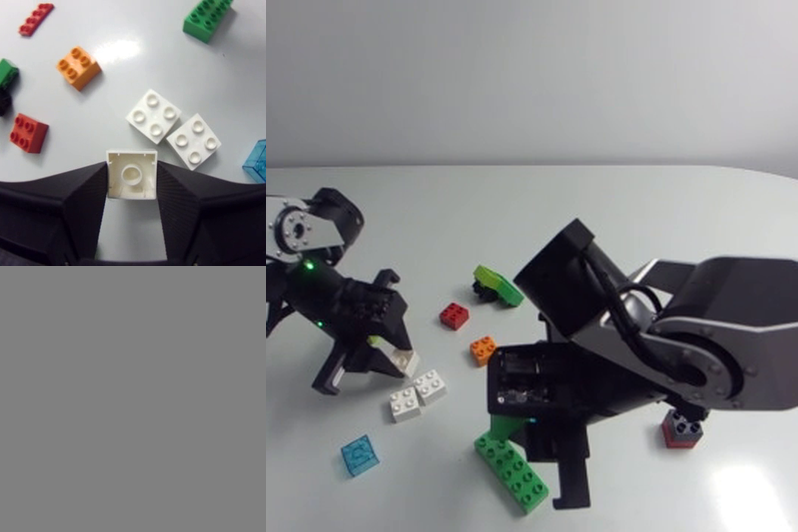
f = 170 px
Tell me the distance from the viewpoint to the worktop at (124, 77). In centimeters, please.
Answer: 15.1
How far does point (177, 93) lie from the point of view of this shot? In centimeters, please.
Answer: 14.3
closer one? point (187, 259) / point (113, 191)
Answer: point (187, 259)
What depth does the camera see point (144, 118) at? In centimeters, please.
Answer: 12.1
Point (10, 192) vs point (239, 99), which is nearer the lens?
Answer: point (10, 192)
